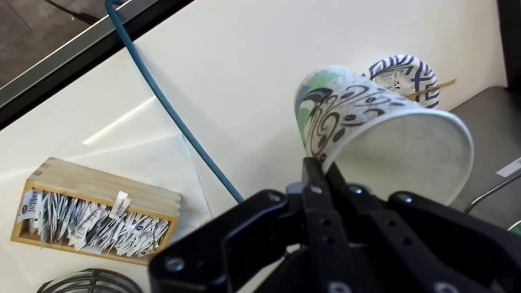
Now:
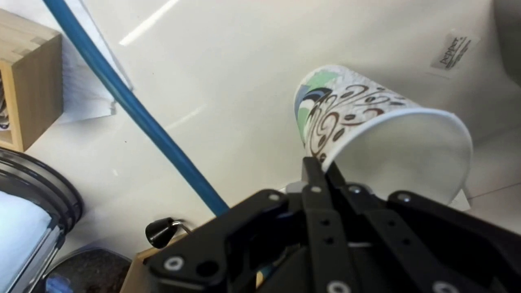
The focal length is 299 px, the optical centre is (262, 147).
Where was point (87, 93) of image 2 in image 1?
[183, 225]
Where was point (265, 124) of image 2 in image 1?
hidden
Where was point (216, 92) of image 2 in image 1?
hidden
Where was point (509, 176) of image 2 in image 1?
hidden
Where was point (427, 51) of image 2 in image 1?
hidden
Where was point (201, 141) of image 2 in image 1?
hidden
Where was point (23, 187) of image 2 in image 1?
out of view
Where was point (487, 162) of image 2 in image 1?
hidden
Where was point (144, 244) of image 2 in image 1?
out of view
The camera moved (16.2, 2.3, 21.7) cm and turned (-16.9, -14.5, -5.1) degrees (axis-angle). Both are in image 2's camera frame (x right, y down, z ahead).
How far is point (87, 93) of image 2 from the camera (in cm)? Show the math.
Same point in image 1: (183, 225)
Lens distortion: small
Corrected for the turn = (183, 225) rotated by (16.9, 14.5, 5.1) degrees = (260, 130)
Disparity in x = 260 - 87 = 173 px
Pixels from centre = 260 - 262 = -2 px
Depth = (focal length * move right - pixels from centre * move ahead) / disparity = (299 * 16.2 - (-2) * 21.7) / 173 = (4843.8 - (-43.4)) / 173 = 4887.2 / 173 = 28.2 cm
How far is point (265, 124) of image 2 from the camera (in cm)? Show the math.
Same point in image 1: hidden, so can't triangulate
Estimated depth ~ 30.2 cm
